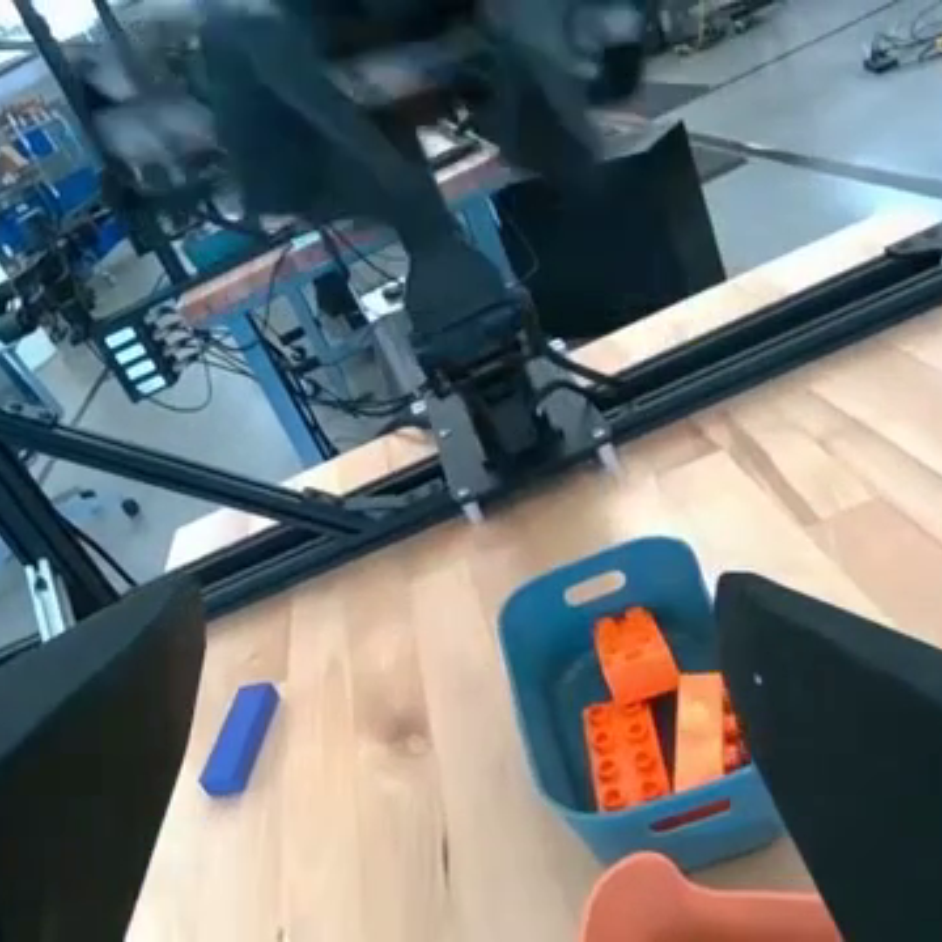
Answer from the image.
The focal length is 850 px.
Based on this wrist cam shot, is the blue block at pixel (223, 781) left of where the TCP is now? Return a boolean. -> True
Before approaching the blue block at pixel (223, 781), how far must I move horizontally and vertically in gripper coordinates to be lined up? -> 0.110m left, then 0.293m down
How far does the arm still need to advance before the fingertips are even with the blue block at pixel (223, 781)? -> About 0.300m
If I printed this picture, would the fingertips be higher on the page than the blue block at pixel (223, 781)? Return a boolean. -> True
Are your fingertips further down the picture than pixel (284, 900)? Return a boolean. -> False
